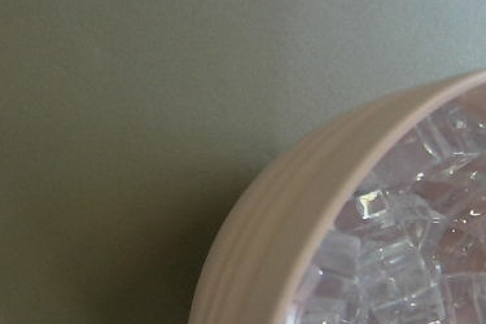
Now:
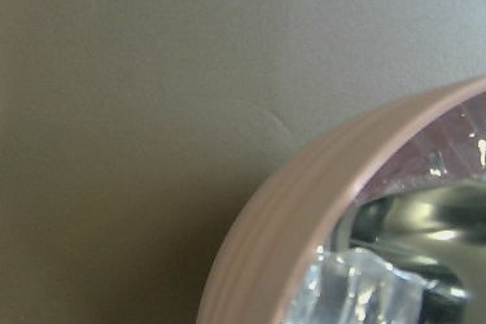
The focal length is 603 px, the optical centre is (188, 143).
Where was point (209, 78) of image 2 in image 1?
[204, 123]
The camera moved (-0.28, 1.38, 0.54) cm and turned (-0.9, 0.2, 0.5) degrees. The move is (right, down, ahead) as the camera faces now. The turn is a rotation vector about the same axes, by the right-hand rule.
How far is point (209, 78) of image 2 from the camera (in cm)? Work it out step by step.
Same point in image 1: (204, 123)
Lens distortion: small
With the camera's turn undone = (204, 123) rotated by (0.9, -0.2, -0.5) degrees = (202, 113)
Disparity in y = 113 - 78 = 35 px
Pixels from centre = 113 - 143 = -30 px
Depth = (focal length · move down - pixels from centre · move ahead) / disparity = (603 · 1.38 - (-30) · 0.54) / 35 = (832.14 - (-16.2)) / 35 = 848.34 / 35 = 24.2 cm
